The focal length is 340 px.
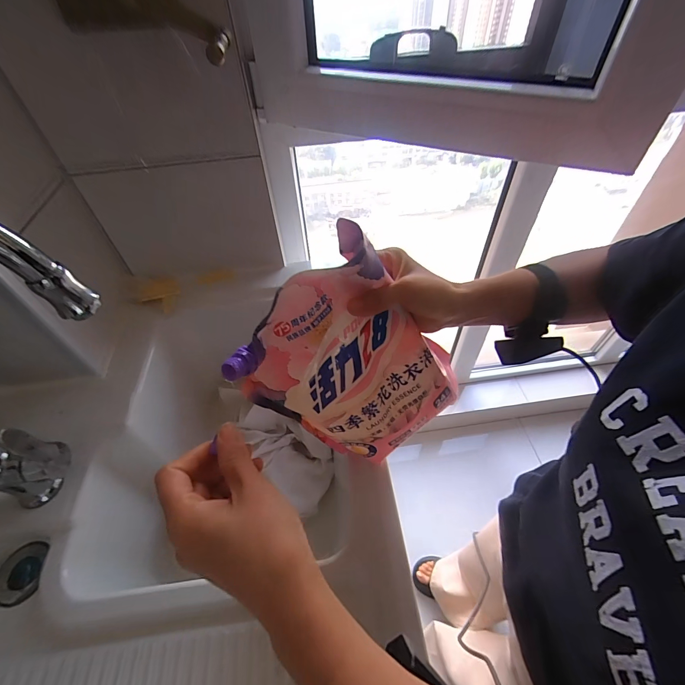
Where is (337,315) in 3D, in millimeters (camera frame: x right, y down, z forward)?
(-5, -25, 308)

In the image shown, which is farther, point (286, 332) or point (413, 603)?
point (413, 603)

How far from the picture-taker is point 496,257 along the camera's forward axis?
91.5 cm

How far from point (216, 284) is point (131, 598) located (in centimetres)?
51.2

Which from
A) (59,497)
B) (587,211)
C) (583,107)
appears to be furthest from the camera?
(587,211)

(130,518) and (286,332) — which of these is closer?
(286,332)

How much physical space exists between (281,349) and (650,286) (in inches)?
11.48

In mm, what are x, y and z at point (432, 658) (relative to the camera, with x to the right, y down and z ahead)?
(229, 804, 875)

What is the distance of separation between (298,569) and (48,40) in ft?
2.043

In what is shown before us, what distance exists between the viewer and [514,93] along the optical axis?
422 millimetres

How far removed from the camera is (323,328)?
0.301 meters

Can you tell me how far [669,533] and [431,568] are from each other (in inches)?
43.31

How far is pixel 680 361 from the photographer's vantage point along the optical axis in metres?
0.190

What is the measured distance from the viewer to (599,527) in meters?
0.190

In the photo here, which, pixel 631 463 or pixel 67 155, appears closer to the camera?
pixel 631 463

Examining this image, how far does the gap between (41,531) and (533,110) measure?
80.7cm

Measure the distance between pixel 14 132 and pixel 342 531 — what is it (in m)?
0.749

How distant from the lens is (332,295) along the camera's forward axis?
0.972ft

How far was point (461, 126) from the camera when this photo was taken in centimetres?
46.0

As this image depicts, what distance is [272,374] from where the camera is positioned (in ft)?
1.020

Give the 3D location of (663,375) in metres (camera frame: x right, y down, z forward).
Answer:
(0.182, 0.018, 0.194)

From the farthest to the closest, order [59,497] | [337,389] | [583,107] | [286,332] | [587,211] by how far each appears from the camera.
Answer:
[587,211] → [59,497] → [583,107] → [337,389] → [286,332]

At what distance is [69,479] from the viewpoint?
46.3 centimetres
